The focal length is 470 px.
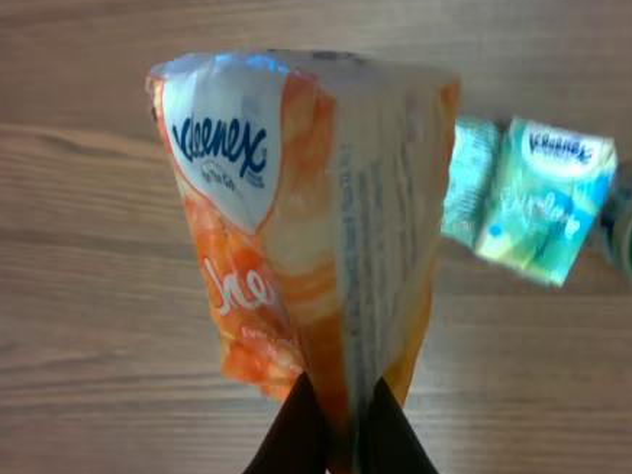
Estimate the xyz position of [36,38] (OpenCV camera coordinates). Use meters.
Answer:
(-0.174, -0.124, 0.305)

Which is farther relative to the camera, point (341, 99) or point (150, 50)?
point (150, 50)

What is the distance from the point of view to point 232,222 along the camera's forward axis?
8.2 cm

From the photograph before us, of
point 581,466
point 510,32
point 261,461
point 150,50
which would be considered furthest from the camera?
point 581,466

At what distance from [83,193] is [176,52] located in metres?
0.115

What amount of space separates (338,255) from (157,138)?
0.267 metres

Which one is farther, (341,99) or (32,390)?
(32,390)

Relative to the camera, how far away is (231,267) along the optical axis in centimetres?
9.1

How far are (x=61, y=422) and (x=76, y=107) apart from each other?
0.244 meters

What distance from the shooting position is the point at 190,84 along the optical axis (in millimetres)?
77

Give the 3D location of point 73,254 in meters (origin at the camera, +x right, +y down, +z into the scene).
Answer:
(-0.169, 0.012, 0.343)

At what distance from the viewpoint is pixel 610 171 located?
0.688 ft

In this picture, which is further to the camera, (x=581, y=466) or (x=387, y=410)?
(x=581, y=466)

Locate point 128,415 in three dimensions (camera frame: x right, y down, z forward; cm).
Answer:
(-14.3, 13.6, 37.5)

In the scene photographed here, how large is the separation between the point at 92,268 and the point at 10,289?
6.8 cm

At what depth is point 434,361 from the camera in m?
0.321

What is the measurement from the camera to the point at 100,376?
369mm

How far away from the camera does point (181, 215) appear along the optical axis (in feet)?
1.057

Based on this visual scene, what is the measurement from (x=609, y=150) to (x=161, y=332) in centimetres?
30.6

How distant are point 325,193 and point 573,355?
0.303m

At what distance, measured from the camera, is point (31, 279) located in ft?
1.164

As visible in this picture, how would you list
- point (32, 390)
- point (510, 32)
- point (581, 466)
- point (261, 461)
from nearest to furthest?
point (261, 461), point (510, 32), point (581, 466), point (32, 390)

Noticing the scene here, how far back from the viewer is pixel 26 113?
32.0 centimetres
